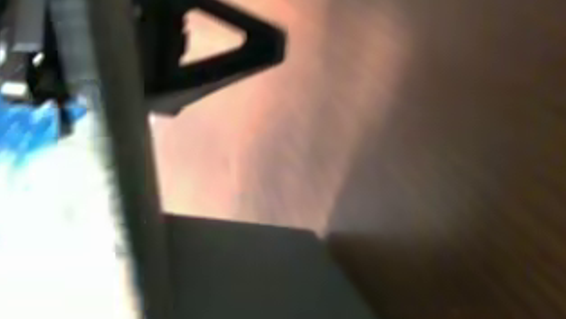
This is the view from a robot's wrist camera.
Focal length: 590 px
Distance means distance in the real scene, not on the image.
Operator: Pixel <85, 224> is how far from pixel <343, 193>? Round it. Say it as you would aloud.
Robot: one hundred eleven centimetres
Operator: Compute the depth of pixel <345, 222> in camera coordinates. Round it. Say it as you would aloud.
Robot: twenty-eight centimetres
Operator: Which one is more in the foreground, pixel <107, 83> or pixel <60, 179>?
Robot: pixel <107, 83>
